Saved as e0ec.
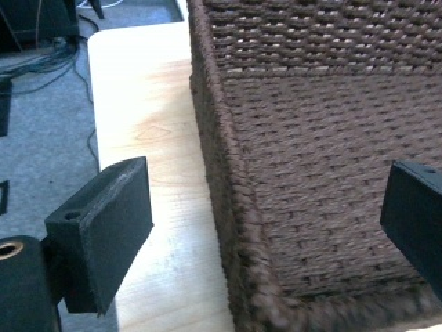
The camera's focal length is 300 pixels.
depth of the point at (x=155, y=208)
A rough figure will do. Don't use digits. twenty-three centimetres
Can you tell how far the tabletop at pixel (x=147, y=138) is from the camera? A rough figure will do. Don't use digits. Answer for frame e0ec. twenty-seven centimetres
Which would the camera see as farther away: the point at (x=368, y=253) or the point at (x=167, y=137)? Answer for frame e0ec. the point at (x=167, y=137)
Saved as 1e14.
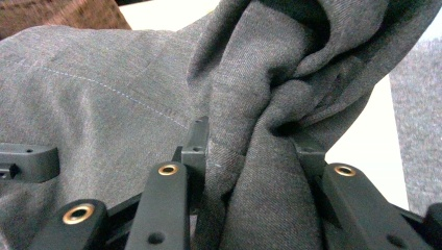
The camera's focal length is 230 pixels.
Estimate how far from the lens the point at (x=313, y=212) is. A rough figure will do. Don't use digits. seven centimetres
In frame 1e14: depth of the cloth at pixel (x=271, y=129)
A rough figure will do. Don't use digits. seven centimetres
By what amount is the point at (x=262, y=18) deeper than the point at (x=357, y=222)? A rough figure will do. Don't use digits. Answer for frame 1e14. two centimetres
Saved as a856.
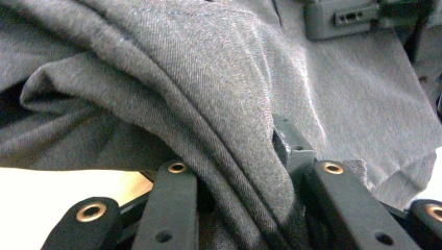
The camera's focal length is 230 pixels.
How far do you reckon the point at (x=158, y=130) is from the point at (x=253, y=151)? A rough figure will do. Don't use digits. three centimetres
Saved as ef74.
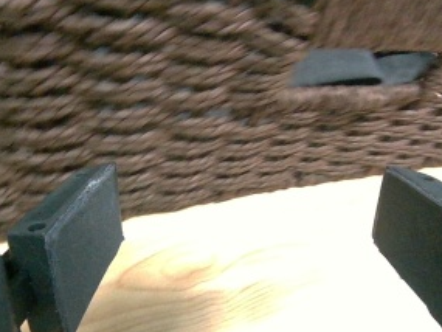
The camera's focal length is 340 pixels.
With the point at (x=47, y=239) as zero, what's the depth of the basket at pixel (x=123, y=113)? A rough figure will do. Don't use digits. five centimetres
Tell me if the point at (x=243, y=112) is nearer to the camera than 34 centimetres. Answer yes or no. yes
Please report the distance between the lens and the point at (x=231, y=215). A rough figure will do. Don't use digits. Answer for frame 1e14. seven centimetres
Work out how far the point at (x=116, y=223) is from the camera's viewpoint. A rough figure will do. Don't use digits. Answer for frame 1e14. six centimetres
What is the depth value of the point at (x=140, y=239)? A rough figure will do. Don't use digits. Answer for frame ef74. sixteen centimetres
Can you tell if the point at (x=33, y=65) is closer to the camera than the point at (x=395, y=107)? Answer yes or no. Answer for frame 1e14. yes
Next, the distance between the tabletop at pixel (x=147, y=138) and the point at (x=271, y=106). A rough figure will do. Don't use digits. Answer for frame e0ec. twelve centimetres
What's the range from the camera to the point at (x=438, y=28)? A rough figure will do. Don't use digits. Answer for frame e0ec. twenty-nine centimetres
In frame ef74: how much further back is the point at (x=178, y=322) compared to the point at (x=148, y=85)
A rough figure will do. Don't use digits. two centimetres
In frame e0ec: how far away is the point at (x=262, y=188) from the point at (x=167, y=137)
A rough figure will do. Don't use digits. ten centimetres
